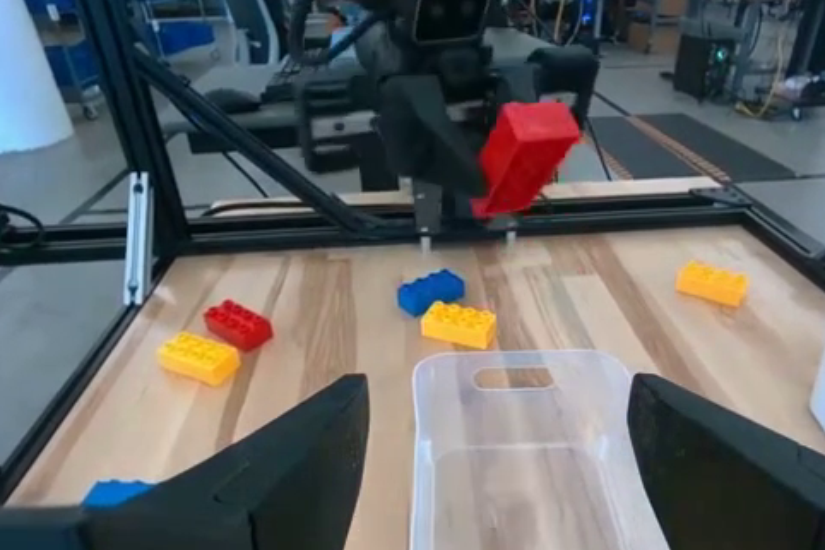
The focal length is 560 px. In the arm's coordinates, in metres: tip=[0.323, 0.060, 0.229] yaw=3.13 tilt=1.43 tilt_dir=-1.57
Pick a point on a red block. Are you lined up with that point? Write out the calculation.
Red block: at (534, 136)
Spot straight below the gripper: below the image
Error right in the image ≈ 0.026 m
Error up in the image ≈ 0.154 m
Image right, in the arm's axes = (cos(yaw), sin(yaw)) = (cos(3.13), sin(3.13)) = (-1.000, 0.012)
Image up, in the arm's axes = (-sin(yaw), cos(yaw)) = (-0.012, -1.000)
Move = error right × image right + error up × image up = 0.026 × (-1.000, 0.012) + 0.154 × (-0.012, -1.000) = (-0.028, -0.154) m
Target = tip + move = (0.323, 0.060) + (-0.028, -0.154) = (0.295, -0.094) m
Distance to move = √((-0.028)² + (-0.154)²) = 0.157 m
Lined up (within 0.02 m)? 0.157 ≥ 0.02, so no
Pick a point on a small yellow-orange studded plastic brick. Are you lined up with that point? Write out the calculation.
Small yellow-orange studded plastic brick: at (192, 355)
Spot straight below the gripper: below the image
Error right in the image ≈ -0.248 m
Error up in the image ≈ 0.311 m
Image right, in the arm's axes = (cos(yaw), sin(yaw)) = (cos(3.13), sin(3.13)) = (-1.000, 0.012)
Image up, in the arm's axes = (-sin(yaw), cos(yaw)) = (-0.012, -1.000)
Move = error right × image right + error up × image up = -0.248 × (-1.000, 0.012) + 0.311 × (-0.012, -1.000) = (0.244, -0.314) m
Target = tip + move = (0.323, 0.060) + (0.244, -0.314) = (0.567, -0.254) m
Distance to move = √(0.244² + (-0.314)²) = 0.398 m
Lined up (within 0.02 m)? 0.398 ≥ 0.02, so no
